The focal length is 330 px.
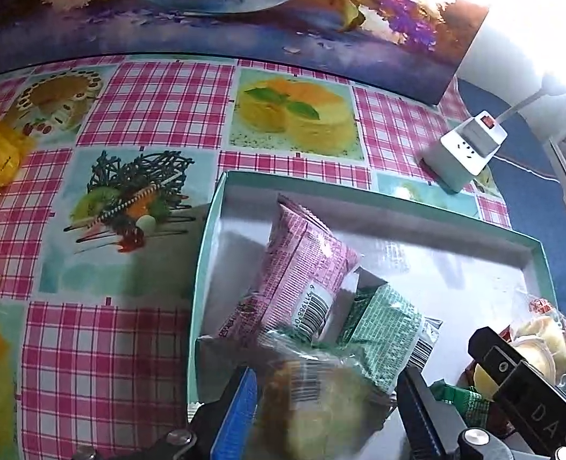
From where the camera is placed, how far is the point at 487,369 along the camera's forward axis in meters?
0.13

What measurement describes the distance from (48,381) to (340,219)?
0.738 ft

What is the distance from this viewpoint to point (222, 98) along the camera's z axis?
28.3 cm

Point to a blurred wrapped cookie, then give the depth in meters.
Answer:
(315,416), 0.137 meters

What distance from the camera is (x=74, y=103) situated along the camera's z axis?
0.25m

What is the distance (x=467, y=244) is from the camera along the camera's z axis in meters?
0.25

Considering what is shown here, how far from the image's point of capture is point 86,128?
239 millimetres

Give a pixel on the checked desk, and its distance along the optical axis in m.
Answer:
(111, 351), 0.166 m

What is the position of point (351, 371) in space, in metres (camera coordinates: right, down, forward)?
(0.034, 0.072, 0.155)

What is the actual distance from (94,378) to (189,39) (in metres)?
0.32

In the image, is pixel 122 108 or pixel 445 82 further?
pixel 445 82

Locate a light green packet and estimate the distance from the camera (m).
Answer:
[385, 330], 0.175 m

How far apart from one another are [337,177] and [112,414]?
0.23 metres

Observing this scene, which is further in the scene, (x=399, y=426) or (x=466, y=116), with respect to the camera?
(x=466, y=116)

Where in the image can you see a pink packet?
[294,271]

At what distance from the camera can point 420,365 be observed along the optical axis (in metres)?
0.17

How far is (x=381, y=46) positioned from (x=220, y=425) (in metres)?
0.36

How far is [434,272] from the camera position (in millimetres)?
235

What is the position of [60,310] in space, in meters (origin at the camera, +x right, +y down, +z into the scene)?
(-0.143, 0.042, 0.170)

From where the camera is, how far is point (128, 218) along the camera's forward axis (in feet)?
0.69
